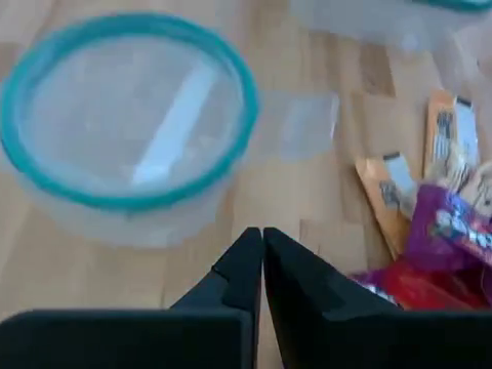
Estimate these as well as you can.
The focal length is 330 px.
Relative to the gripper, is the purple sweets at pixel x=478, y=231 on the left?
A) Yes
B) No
B
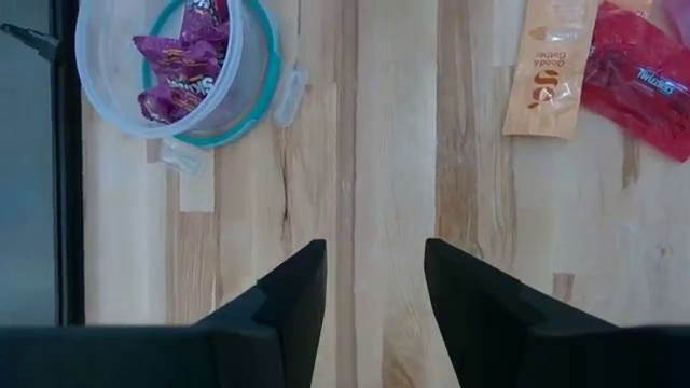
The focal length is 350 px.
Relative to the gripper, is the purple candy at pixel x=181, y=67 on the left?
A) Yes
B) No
A
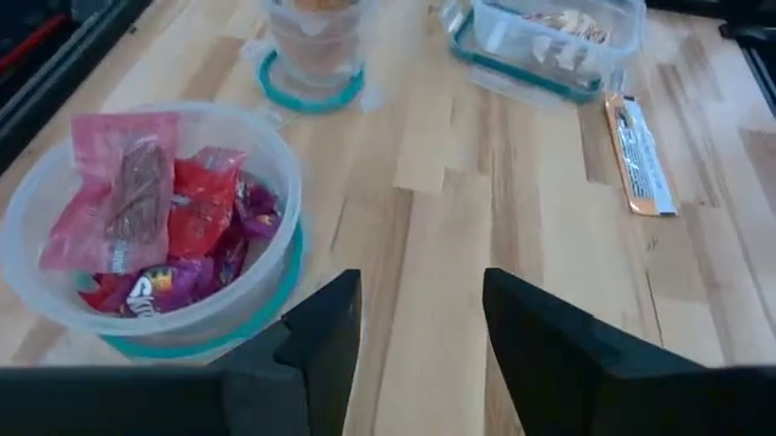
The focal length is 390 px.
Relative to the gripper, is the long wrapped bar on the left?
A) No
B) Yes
A
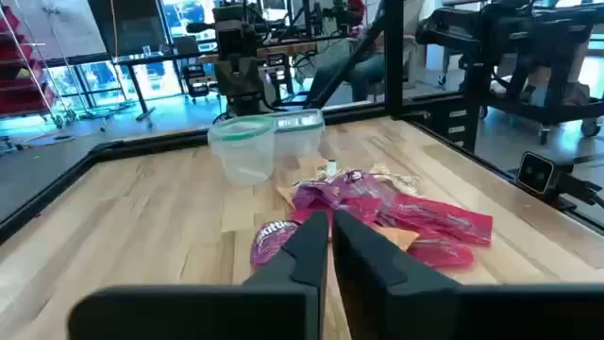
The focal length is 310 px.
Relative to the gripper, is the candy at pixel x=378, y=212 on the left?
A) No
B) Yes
A
